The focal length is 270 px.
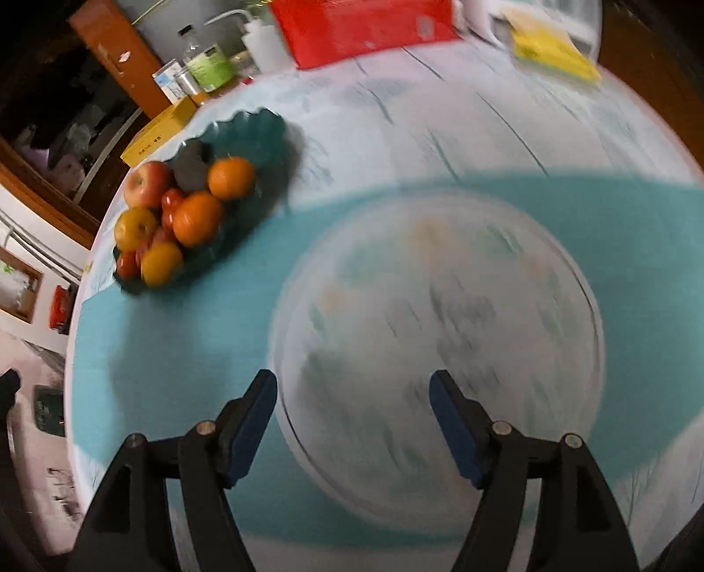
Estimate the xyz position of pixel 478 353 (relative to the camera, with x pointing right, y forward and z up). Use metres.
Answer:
(0.065, 0.127, -0.026)

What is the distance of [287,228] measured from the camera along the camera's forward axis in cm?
18.6

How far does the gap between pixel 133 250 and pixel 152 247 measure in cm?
7.4

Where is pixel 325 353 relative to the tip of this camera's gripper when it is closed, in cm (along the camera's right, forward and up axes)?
(-1.6, 1.8, 0.8)

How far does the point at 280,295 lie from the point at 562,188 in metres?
0.223

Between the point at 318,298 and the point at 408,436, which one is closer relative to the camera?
the point at 408,436

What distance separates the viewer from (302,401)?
5.54 inches

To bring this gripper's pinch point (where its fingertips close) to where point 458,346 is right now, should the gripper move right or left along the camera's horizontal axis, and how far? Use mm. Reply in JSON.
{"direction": "right", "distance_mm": 54}

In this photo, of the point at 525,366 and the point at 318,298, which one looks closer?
the point at 525,366

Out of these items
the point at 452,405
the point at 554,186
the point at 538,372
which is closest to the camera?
the point at 452,405

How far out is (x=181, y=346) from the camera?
0.176 m

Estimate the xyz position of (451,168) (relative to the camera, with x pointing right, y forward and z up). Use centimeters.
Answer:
(7.3, 17.2, 9.9)

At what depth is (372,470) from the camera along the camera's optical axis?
11.9cm

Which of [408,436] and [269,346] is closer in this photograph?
[408,436]

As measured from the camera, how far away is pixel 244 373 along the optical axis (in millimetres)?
155

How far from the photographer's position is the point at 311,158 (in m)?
0.211

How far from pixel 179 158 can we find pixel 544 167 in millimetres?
355

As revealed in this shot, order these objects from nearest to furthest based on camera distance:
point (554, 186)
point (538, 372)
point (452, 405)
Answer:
point (452, 405) → point (538, 372) → point (554, 186)

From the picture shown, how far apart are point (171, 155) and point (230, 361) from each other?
0.401 meters

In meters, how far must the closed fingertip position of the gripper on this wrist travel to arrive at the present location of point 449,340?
0.052

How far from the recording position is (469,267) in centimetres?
14.4

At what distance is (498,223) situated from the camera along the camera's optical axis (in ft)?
0.487

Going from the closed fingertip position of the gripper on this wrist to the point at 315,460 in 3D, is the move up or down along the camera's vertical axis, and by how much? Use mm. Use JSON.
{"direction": "down", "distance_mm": 49}

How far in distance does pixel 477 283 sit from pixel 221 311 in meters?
0.169

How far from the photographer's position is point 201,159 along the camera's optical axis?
234 millimetres

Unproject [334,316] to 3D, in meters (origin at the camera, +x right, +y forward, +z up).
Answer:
(-0.011, 0.154, -0.008)

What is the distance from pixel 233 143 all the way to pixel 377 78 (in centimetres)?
19.7
